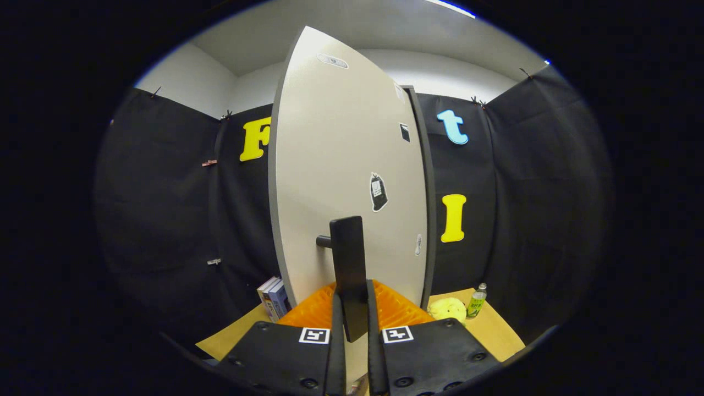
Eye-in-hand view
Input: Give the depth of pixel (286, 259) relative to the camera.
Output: Measured from the camera, pixel (286, 259) is 118 millimetres away.
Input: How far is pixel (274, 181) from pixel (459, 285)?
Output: Measured point to point, pixel (274, 181) and pixel (459, 285) are 1175 millimetres apart.
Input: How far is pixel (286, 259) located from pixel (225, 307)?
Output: The Euclidean distance from pixel (286, 259) to pixel (225, 307) measures 1118 millimetres.
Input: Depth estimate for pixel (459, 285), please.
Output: Seen from the camera, pixel (459, 285) lies at a depth of 868 millimetres.
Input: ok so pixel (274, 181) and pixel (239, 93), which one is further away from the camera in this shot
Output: Of pixel (274, 181) and pixel (239, 93), the camera is farther from pixel (239, 93).
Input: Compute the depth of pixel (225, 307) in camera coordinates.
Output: From the lens, pixel (225, 307) is about 671 millimetres away.
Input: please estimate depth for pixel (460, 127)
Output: The distance from the camera to pixel (460, 127) comes out to 810 millimetres.
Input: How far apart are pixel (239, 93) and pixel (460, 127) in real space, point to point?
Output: distance from pixel (239, 93) to pixel (460, 127) is roughly 1552 millimetres
